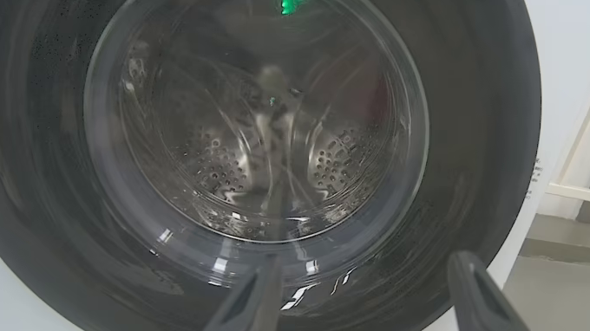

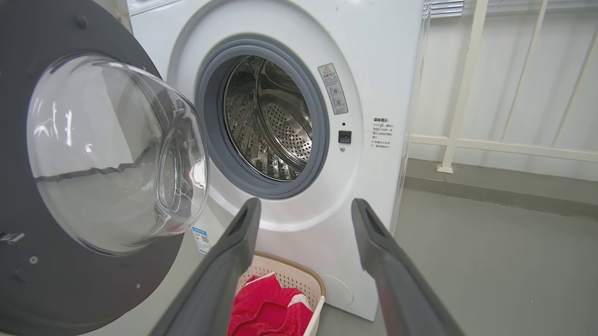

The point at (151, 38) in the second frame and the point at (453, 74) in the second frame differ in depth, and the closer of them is the point at (151, 38) in the second frame.
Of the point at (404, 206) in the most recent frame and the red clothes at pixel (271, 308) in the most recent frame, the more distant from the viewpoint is the point at (404, 206) in the most recent frame.
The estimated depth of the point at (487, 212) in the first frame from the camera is 38 cm.
